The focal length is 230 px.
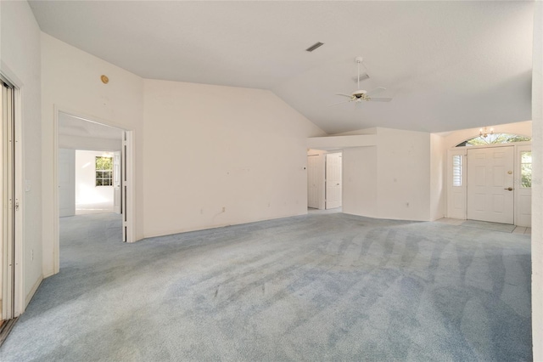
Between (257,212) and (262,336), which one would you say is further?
(257,212)

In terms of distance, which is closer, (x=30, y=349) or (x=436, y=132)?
(x=30, y=349)

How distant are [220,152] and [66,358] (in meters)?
4.40

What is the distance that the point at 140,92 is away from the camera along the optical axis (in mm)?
4512

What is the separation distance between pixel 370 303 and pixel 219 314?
56.9 inches

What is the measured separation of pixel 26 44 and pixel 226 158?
3692 millimetres

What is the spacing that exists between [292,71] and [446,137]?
5.44 meters

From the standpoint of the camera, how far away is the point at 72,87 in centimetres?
322

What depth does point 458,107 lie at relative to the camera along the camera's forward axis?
199 inches

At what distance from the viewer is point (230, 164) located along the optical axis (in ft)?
18.9

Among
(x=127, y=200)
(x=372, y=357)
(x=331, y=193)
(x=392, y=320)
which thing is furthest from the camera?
(x=331, y=193)

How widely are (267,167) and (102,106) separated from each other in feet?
12.8

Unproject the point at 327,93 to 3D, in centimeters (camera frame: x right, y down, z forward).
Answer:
(136, -212, 572)

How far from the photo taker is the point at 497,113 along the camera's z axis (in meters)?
4.93

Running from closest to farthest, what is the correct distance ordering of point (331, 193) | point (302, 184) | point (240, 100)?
1. point (240, 100)
2. point (302, 184)
3. point (331, 193)

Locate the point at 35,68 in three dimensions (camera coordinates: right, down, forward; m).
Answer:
(-2.65, -1.26, 2.63)

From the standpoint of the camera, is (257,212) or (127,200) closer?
(127,200)

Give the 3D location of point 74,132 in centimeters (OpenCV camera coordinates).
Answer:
(-590, -143, 702)

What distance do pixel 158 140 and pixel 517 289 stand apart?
19.0 ft

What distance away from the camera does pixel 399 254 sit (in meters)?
3.70

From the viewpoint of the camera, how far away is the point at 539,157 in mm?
1103

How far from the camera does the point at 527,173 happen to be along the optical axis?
19.4ft

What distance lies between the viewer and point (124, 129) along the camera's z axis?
4.20 meters
